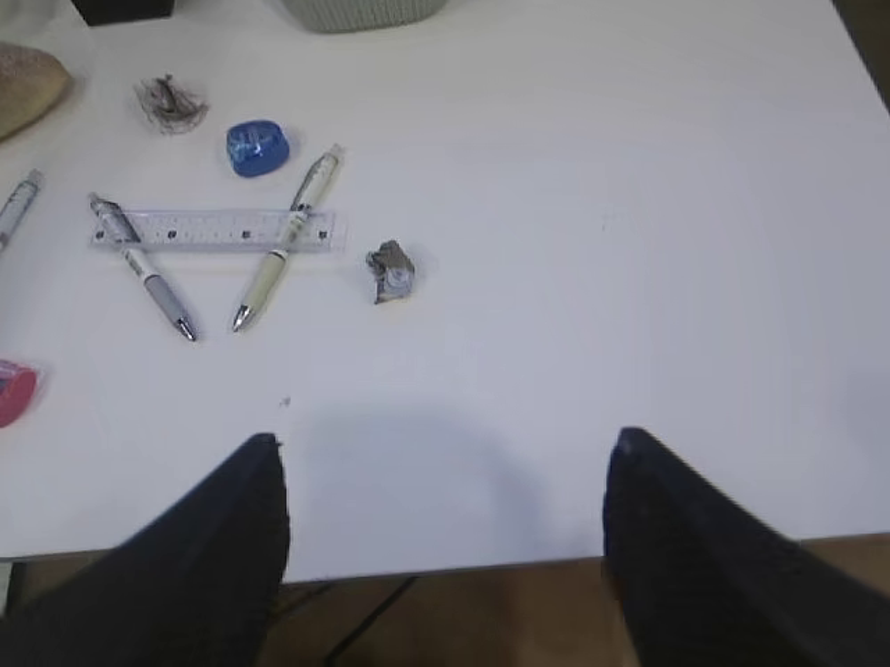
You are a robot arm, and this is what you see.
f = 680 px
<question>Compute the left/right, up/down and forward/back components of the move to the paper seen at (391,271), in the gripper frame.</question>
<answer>left by 2.4 cm, down by 7.0 cm, forward by 26.5 cm</answer>
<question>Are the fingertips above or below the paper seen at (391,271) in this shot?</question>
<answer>below</answer>
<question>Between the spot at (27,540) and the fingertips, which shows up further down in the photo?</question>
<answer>the spot at (27,540)</answer>
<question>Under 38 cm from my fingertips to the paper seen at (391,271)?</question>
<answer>yep</answer>
